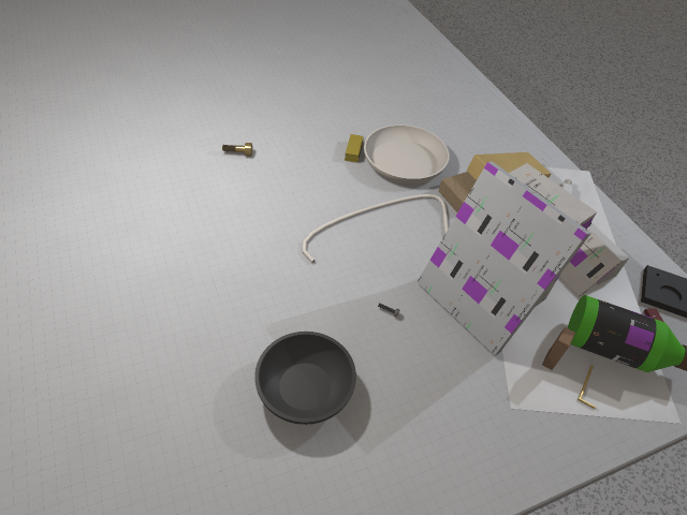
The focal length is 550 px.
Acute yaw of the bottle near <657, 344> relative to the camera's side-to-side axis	23°
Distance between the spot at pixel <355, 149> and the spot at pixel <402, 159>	8.3 centimetres
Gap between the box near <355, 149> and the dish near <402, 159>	0.6 centimetres
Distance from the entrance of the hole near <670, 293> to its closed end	0.5 centimetres
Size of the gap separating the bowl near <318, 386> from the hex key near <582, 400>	27.7 centimetres
